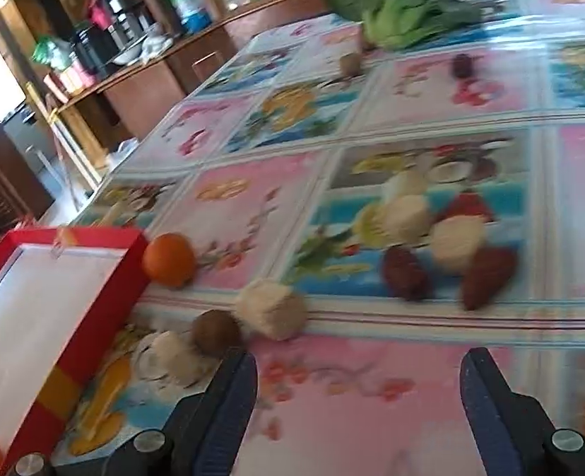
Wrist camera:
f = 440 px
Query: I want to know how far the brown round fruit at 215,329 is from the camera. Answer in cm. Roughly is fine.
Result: Approximately 20 cm.
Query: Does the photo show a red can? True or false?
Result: False.
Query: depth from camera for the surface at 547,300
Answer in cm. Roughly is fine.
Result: Approximately 15 cm.
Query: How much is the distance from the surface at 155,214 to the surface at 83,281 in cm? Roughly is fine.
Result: Approximately 9 cm.
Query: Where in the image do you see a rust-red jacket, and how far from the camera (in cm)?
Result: No rust-red jacket in view, so I can't say.
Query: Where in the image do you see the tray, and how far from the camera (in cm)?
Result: 102,308, 26 cm
